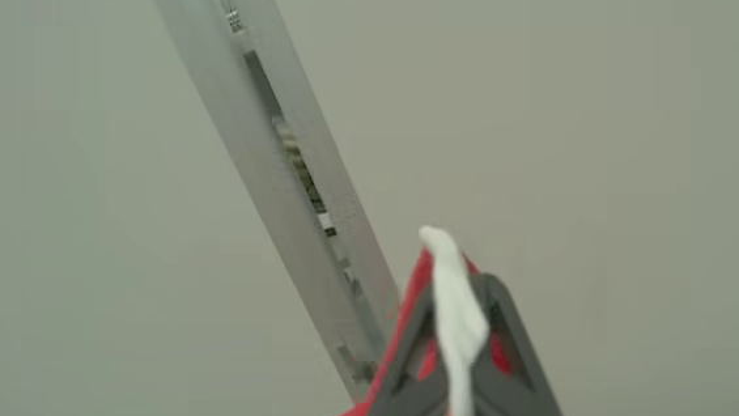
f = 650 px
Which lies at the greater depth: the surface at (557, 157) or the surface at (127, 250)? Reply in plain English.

Looks like the surface at (127, 250).

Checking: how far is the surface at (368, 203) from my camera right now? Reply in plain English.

Roughly 19.0 inches from the viewpoint.

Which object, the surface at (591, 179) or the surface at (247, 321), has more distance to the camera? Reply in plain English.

the surface at (247, 321)

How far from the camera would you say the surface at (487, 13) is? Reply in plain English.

16.4 inches from the camera.

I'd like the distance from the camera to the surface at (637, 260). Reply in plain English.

Around 17.1 inches.

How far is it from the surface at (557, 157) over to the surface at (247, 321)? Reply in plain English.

It comes to 11.2 inches.

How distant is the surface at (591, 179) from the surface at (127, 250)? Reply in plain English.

My estimate is 14.8 inches.

